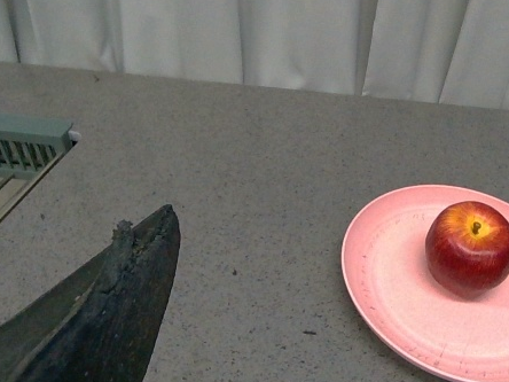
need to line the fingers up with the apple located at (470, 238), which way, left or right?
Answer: right
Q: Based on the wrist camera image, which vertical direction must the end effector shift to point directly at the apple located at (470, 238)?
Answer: down
